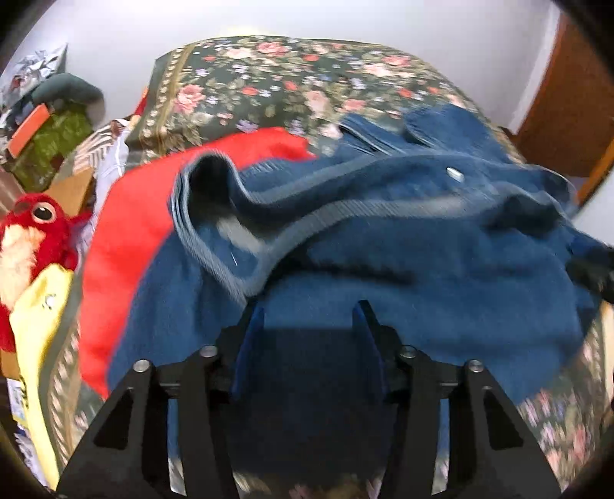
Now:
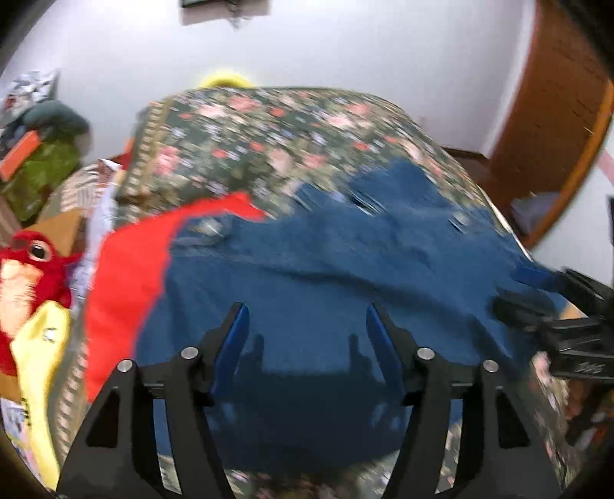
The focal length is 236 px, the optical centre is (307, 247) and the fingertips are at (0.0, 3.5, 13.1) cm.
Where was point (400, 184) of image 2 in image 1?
[456, 125]
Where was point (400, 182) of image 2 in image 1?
[457, 123]
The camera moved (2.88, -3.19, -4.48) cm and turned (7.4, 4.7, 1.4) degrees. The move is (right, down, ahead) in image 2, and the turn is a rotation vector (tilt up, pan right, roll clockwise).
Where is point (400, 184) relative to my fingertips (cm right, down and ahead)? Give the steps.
Match in image 1: (456, 125)
Lens distortion: too large to triangulate
Depth by eye ≈ 26.3 cm
Right of the camera ≈ 11.2 cm
Down from the camera ≈ -7.6 cm
From the fingertips = (right, down, depth) - fingertips = (11.2, -7.6, 26.3) - (0.0, 3.5, 13.1) = (11.2, -11.1, 13.2) cm
Between the fingers? no
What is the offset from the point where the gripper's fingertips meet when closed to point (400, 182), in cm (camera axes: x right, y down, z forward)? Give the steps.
Match in image 1: (457, 123)
Lens distortion: too large to triangulate
Depth by eye ≈ 26.4 cm
Right of the camera ≈ 11.4 cm
Down from the camera ≈ -7.9 cm
From the fingertips = (right, down, depth) - fingertips = (11.4, -7.9, 26.4) - (0.0, 3.5, 13.1) = (11.4, -11.4, 13.3) cm
Between the fingers? no
